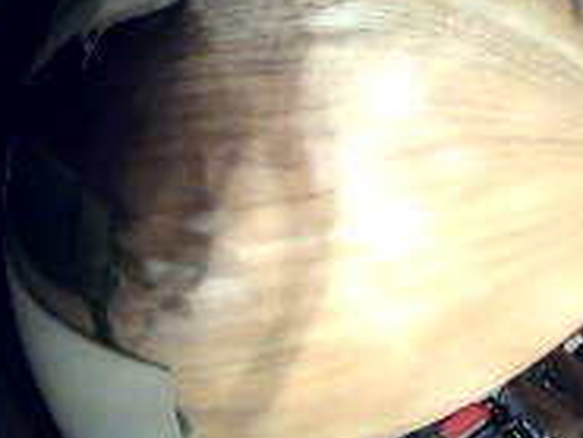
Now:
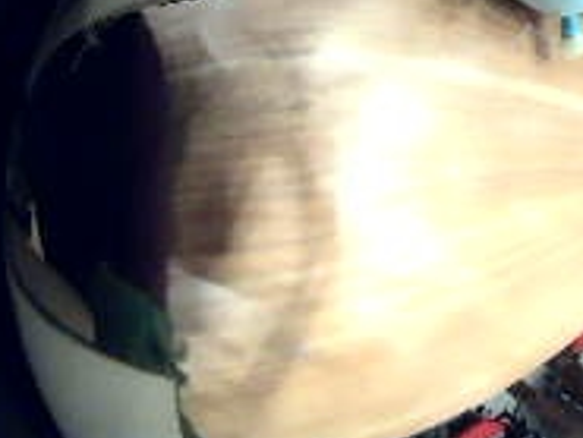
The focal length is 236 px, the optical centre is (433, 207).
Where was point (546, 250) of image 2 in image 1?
[565, 231]
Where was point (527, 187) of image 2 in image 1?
[556, 157]
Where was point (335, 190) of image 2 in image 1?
[339, 131]
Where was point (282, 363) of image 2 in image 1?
[261, 357]
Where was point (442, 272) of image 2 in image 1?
[461, 248]
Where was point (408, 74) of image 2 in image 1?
[441, 1]
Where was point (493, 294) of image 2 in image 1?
[509, 277]
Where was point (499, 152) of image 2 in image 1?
[532, 112]
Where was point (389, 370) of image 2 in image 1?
[390, 362]
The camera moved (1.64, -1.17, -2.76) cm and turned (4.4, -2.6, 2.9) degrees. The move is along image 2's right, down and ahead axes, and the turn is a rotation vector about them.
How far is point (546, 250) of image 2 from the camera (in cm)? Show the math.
In image 1: (565, 231)
Lens distortion: too large to triangulate
Depth by eye ≈ 20.4 cm
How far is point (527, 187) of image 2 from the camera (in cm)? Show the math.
In image 1: (556, 157)
Lens distortion: too large to triangulate
Depth by eye ≈ 17.4 cm
